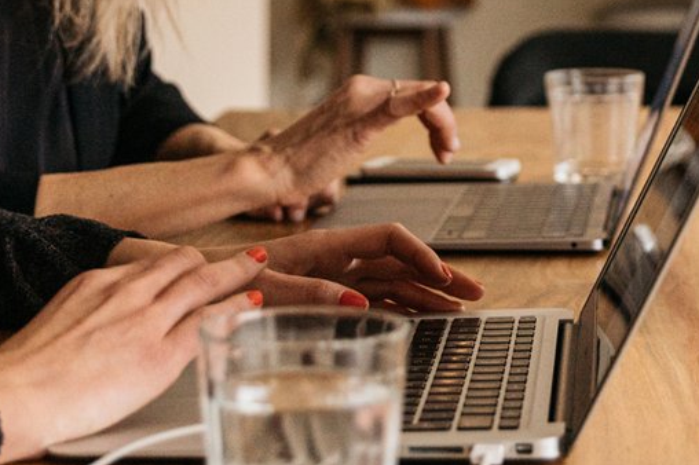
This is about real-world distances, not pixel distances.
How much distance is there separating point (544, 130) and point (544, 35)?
550 millimetres

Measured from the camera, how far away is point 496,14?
231 inches

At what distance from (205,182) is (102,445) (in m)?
0.73

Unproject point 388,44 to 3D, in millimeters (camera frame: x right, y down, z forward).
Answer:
(139, -666, 6072)

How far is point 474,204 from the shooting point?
1.58 meters

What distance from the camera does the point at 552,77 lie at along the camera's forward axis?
66.0 inches

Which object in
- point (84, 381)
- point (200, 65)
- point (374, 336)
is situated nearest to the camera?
point (374, 336)

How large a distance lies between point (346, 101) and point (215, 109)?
3209mm

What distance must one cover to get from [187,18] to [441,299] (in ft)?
12.2

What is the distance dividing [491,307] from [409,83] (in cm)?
42

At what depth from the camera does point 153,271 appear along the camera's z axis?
0.91 metres

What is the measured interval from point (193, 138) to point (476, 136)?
0.36 m

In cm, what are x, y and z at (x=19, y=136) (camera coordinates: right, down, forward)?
(-36, -10, 187)

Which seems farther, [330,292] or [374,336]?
[330,292]

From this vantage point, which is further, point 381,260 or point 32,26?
point 32,26

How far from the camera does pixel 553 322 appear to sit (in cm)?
106

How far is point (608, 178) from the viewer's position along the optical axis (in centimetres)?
170

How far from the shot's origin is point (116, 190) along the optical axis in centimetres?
156

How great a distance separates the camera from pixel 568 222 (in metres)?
1.45

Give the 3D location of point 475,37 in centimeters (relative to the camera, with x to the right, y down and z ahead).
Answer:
(44, -67, 591)

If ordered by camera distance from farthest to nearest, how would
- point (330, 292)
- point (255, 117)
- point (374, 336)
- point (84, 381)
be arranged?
point (255, 117) > point (330, 292) > point (84, 381) > point (374, 336)

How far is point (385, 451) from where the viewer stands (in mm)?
673

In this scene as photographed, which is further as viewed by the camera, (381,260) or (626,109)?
(626,109)
